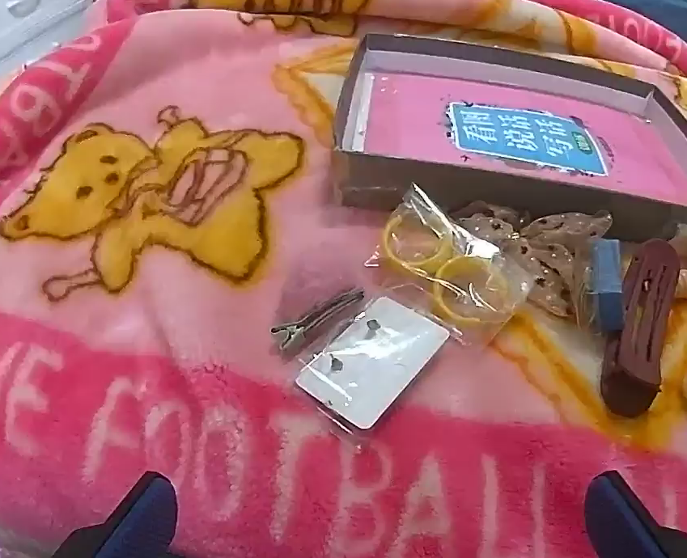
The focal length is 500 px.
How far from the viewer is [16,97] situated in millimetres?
331

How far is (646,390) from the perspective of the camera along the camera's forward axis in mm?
194

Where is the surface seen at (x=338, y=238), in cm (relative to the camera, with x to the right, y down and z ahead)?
(-0.3, -2.3, 28.7)

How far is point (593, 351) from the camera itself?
23.1cm

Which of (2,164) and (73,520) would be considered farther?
(2,164)

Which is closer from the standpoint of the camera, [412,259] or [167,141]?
[412,259]

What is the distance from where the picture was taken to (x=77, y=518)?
0.188m

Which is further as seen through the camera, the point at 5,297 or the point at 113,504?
the point at 5,297

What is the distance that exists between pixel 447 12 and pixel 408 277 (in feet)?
1.333

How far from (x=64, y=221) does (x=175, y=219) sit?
0.087 meters

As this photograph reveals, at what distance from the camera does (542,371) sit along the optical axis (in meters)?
0.221

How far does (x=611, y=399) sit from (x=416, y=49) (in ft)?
1.198

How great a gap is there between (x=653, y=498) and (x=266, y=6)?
0.562 m

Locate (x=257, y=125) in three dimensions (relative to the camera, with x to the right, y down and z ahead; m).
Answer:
(-0.067, -0.121, 0.375)

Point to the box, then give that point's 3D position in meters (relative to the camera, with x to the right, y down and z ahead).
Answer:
(371,182), at (0.016, -0.057, 0.292)

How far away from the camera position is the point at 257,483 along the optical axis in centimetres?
18.4

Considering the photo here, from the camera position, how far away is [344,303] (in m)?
0.227

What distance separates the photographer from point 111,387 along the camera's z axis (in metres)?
0.219
